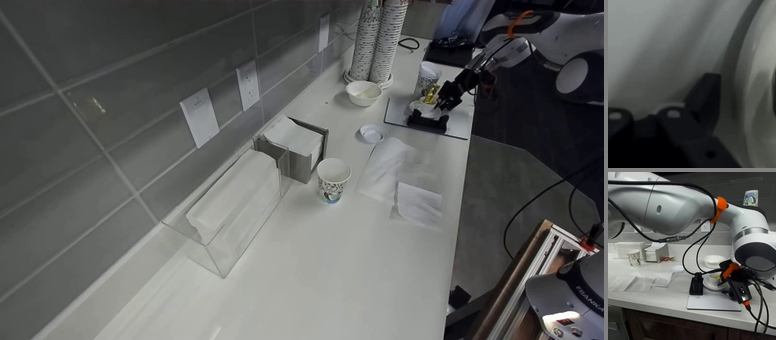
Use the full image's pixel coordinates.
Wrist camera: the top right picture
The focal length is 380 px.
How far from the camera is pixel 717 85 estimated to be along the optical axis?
0.154 metres

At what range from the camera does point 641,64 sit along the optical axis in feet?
0.466

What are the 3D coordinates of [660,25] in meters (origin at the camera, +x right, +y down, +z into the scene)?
(-0.012, -0.023, 0.144)

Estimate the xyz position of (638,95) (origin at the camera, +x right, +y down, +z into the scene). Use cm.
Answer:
(-2.0, 0.4, 14.5)

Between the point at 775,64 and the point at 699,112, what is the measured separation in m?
0.077

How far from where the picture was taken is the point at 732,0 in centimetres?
17.1

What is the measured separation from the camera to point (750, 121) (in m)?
0.179

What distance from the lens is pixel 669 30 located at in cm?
14.8

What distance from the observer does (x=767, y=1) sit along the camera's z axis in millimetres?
174

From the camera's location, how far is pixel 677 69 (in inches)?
6.15

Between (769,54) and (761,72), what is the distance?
1.1cm

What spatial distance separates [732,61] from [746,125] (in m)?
0.031

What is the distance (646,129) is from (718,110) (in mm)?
41

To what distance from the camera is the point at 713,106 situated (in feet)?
0.478

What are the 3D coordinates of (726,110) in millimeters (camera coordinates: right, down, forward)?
(17, 12, 185)

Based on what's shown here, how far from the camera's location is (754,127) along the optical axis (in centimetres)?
18.4
